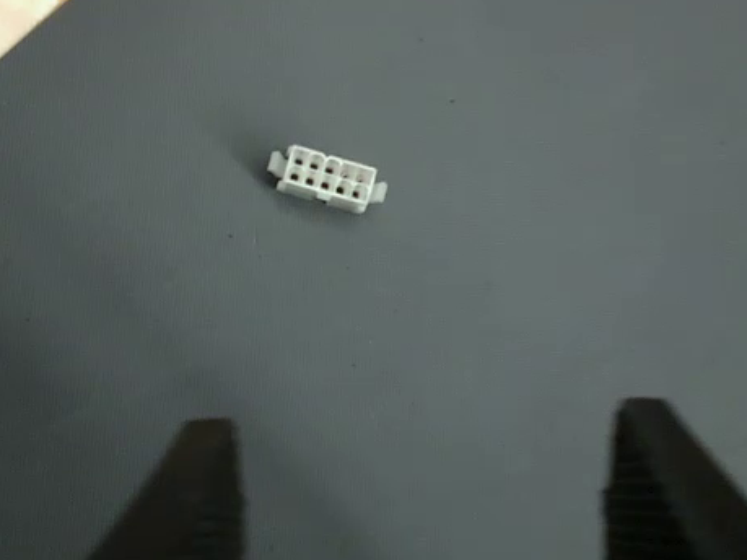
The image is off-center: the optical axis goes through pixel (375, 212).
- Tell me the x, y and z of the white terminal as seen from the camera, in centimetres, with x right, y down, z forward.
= (-1.7, -1.0, 26.4)
